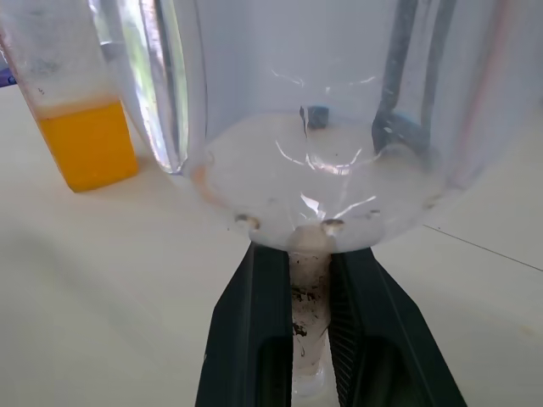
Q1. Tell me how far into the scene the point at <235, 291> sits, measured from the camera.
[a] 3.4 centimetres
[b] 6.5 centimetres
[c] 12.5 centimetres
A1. [b] 6.5 centimetres

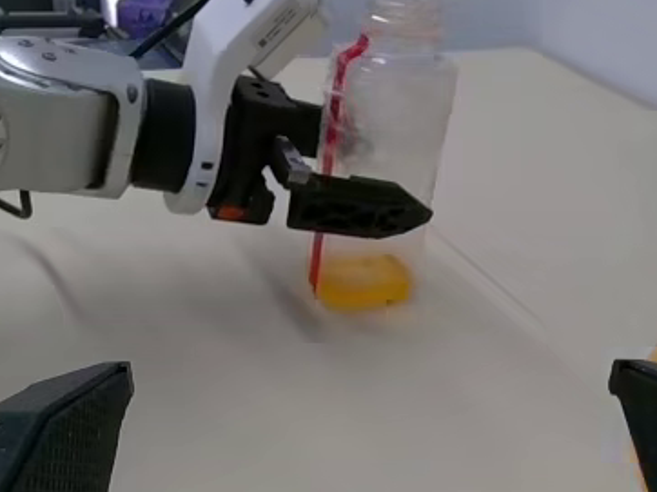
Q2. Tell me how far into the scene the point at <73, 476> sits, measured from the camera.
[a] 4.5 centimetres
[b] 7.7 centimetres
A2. [b] 7.7 centimetres

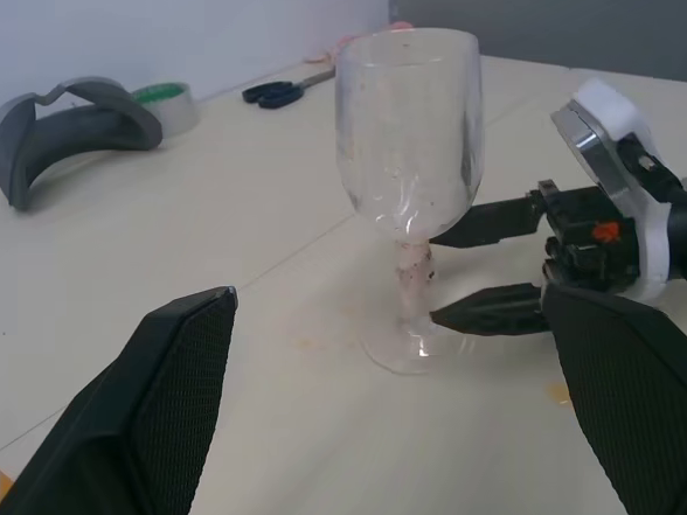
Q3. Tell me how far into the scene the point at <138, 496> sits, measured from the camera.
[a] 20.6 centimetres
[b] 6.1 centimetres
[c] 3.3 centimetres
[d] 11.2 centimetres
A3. [b] 6.1 centimetres

